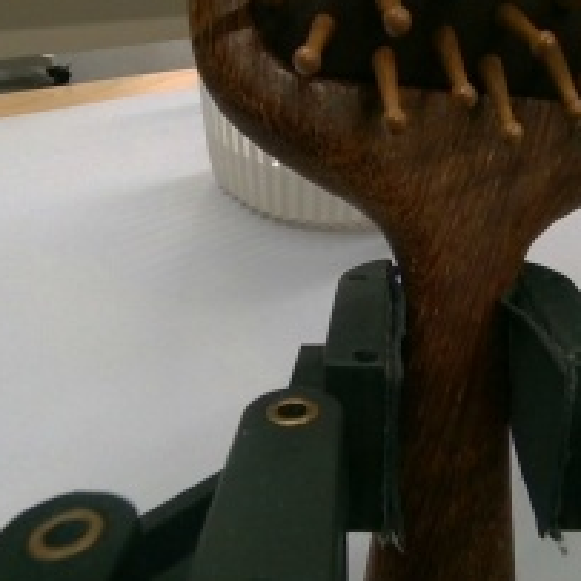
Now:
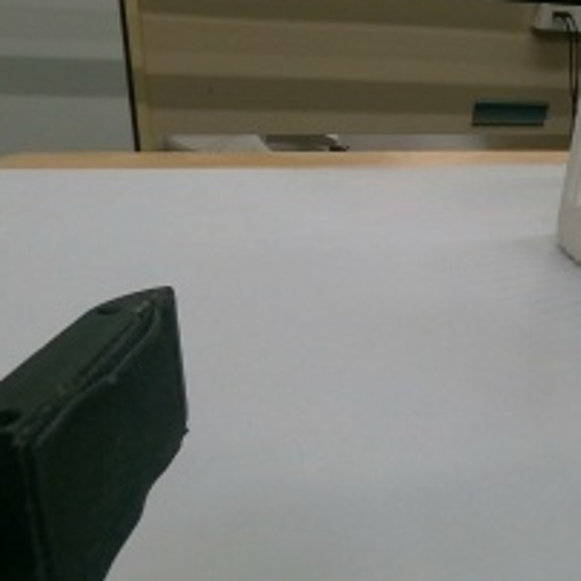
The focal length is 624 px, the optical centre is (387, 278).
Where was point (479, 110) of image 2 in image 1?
hidden
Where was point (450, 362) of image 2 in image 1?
[73, 351]
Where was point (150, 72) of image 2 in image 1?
out of view
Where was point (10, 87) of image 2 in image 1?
out of view
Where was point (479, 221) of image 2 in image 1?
[131, 167]
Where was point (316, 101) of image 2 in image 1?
out of view
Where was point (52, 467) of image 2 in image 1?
on the gripper
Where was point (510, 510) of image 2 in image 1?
hidden
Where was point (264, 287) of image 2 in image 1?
out of view
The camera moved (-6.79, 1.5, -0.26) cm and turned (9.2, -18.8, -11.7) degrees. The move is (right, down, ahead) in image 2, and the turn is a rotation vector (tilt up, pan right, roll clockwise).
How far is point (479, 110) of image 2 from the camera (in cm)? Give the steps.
In image 1: hidden, so can't triangulate
Depth by eye: about 159.2 cm
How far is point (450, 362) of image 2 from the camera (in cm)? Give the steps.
In image 1: (73, 351)
Lens distortion: small
With the camera's turn undone = (73, 351) rotated by (-9.2, 18.8, 11.7) degrees = (278, 401)
Shift in x = 278 - 450 = -172 px
Pixels from centre = 278 - 387 = -109 px
Depth = (focal length * move right - pixels from centre * move ahead) / shift = (624 * (-6.79) - (-109) * (-0.26)) / (-172) = (-4236.96 - 28.34) / (-172) = -4265.3 / (-172) = 24.8 cm
